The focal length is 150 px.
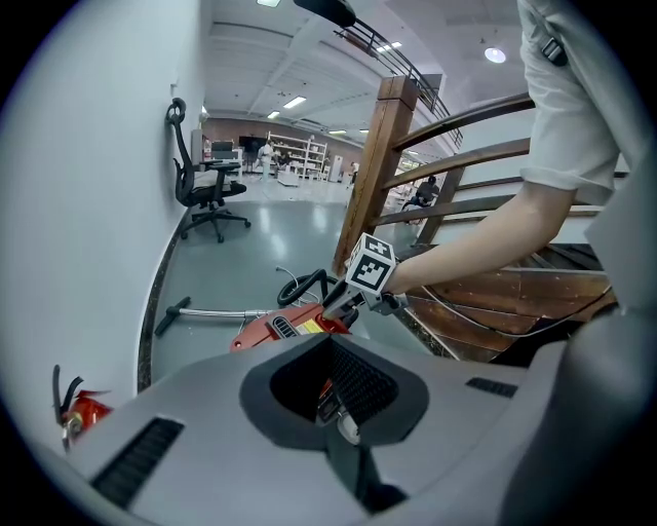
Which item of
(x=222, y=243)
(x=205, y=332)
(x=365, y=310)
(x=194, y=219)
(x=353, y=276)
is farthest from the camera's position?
(x=194, y=219)

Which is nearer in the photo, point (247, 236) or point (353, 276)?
point (353, 276)

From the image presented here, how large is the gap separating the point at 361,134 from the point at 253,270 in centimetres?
601.7

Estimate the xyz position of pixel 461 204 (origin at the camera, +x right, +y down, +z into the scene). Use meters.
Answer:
(0.529, -0.230, 0.497)

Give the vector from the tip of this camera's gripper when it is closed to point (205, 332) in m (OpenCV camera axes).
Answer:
(-0.614, 0.291, 0.489)

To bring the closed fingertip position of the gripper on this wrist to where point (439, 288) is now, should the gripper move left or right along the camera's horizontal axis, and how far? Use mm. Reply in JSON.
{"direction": "right", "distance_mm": 570}

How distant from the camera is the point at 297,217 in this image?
81.48 inches

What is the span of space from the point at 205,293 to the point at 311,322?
0.817 meters

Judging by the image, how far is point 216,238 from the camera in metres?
1.229

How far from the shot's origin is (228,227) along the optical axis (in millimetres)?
1434

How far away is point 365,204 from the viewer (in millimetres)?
848

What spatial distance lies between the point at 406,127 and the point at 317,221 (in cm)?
159.4

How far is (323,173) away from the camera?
17.695 ft

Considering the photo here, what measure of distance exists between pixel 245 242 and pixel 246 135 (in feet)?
18.481

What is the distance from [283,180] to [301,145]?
1.672 metres

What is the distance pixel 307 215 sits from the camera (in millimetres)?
2226

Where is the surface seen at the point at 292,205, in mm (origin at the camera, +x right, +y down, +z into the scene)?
(-638, -933, 2470)

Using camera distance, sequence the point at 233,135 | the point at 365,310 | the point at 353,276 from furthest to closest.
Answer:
the point at 233,135
the point at 365,310
the point at 353,276

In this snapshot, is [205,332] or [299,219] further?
[299,219]

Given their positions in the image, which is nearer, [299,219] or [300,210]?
[299,219]

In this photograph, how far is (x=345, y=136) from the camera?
188.31 inches

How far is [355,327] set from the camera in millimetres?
859

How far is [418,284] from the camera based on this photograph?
260 mm

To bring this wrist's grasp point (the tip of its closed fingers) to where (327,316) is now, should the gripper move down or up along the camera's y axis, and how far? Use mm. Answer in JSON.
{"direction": "down", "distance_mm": 71}

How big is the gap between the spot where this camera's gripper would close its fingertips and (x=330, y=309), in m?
0.228

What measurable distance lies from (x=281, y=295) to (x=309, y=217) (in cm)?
158.4

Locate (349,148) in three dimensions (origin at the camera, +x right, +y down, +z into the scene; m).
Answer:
(0.731, -4.316, 5.121)
